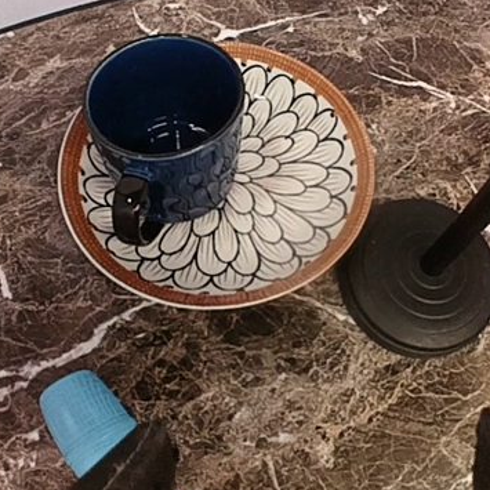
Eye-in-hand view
1. Because of the blue cup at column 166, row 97, which side of the frame is the safe lane, left or right?
right
2. If you counted objects on each side of the photo's vertical midline, which side's count, right or left, would include the blue cup?
left
